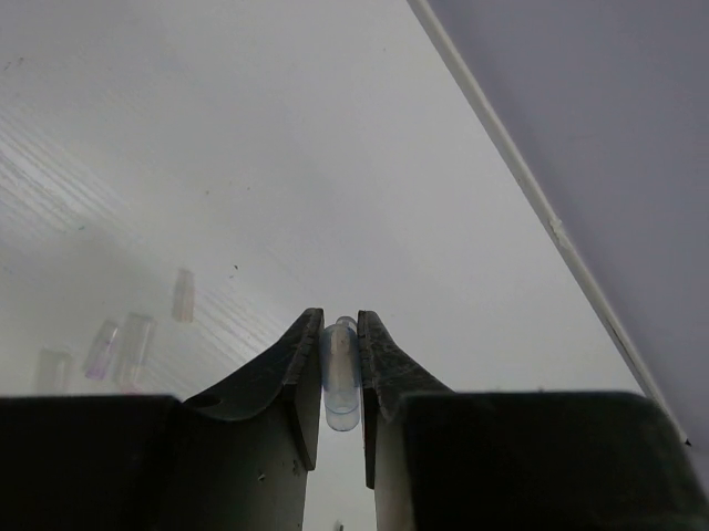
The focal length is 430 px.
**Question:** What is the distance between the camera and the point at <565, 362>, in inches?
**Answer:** 21

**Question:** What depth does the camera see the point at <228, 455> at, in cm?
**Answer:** 5

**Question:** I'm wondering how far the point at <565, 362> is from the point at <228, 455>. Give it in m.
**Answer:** 0.55

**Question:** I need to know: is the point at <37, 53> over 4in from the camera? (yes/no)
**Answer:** yes

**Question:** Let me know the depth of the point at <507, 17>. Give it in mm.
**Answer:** 355

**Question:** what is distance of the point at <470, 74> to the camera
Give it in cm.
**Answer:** 41

